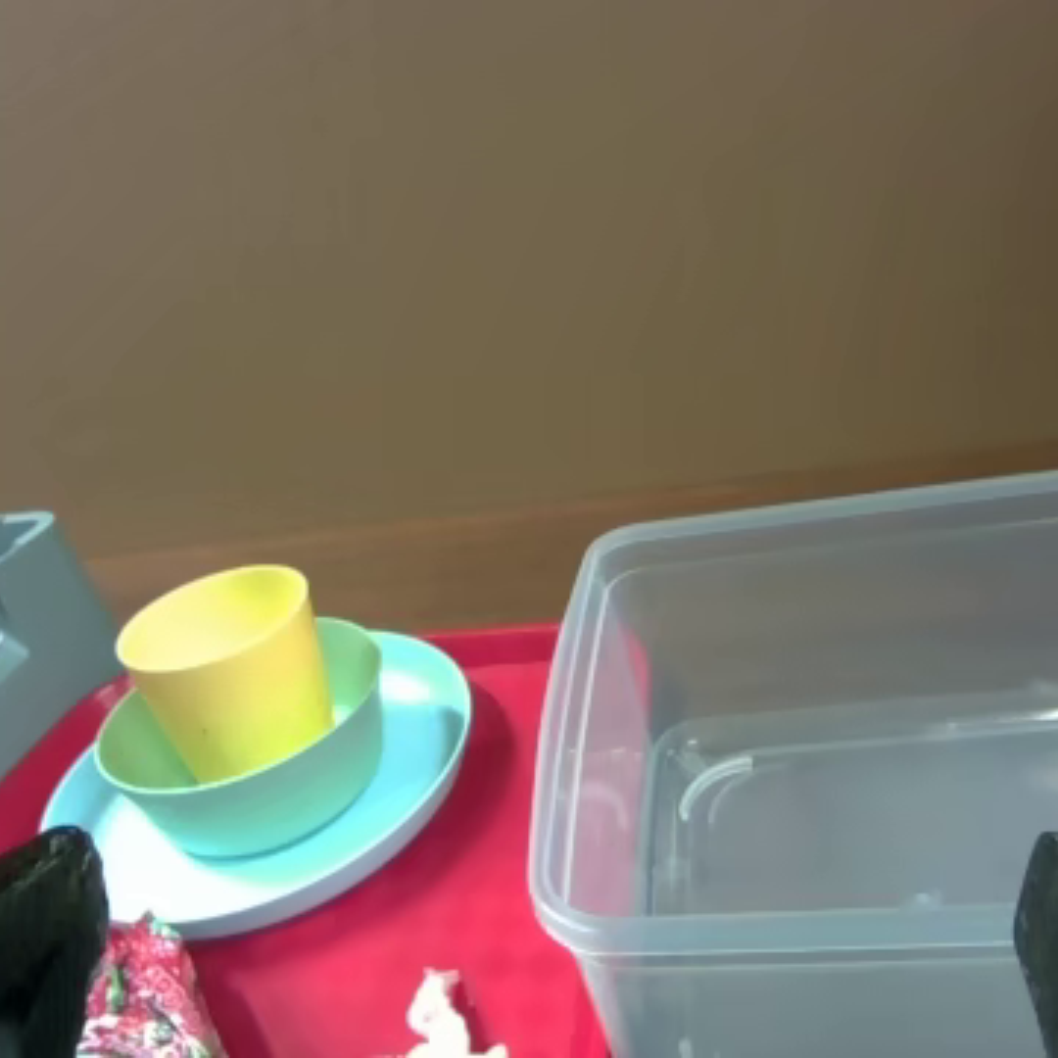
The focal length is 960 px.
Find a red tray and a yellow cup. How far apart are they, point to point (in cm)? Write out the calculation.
Red tray: pixel (312, 980), depth ≈ 31.7 cm
Yellow cup: pixel (221, 656), depth ≈ 34.0 cm
Offset in the image plane ≈ 11.2 cm
Depth offset = 34.0 - 31.7 = 2.3 cm
Total distance = √(offset in the image plane² + depth offset²) = √(11.2² + 2.3²) = 11.4 cm
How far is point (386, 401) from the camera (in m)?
0.628
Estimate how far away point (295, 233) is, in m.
0.585
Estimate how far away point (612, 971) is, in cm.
19.8
